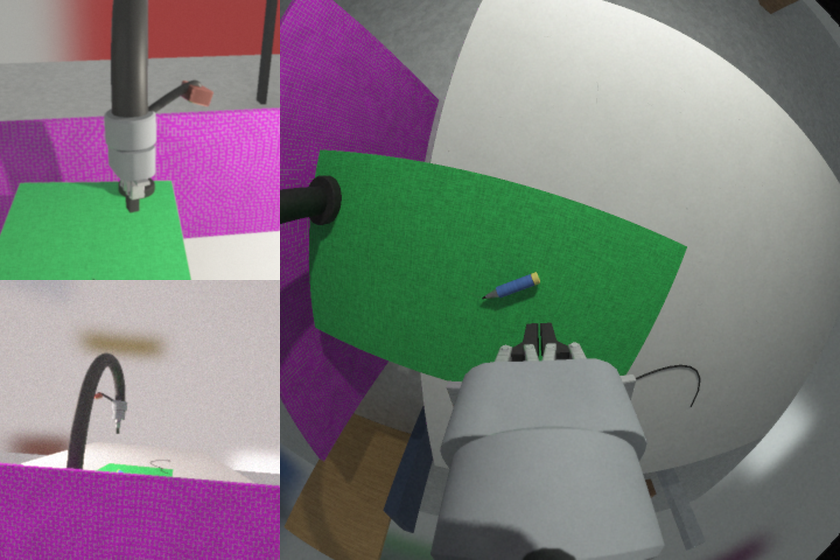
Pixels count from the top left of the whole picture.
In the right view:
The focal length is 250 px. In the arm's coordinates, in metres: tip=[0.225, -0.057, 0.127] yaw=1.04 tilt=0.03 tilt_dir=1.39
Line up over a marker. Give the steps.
Marker: pixel (513, 286)
Going straight down, the gripper lands at: (533, 264)
Gap right in the picture ≈ -0.030 m
Gap up in the picture ≈ -0.027 m
Picture right, in the arm's axes = (cos(yaw), sin(yaw)) = (cos(1.04), sin(1.04)) = (0.506, 0.862)
Picture up, in the arm's axes = (-sin(yaw), cos(yaw)) = (-0.862, 0.506)
Move = gap right × picture right + gap up × picture up = -0.030 × (0.506, 0.862) + (-0.027) × (-0.862, 0.506) = (0.008, -0.040) m
Target = tip + move = (0.225, -0.057) + (0.008, -0.040) = (0.233, -0.097) m
Length of the move = √(0.008² + (-0.040)²) = 0.041 m
Lined up before moving (within 0.02 m)? 0.041 ≥ 0.02, so no
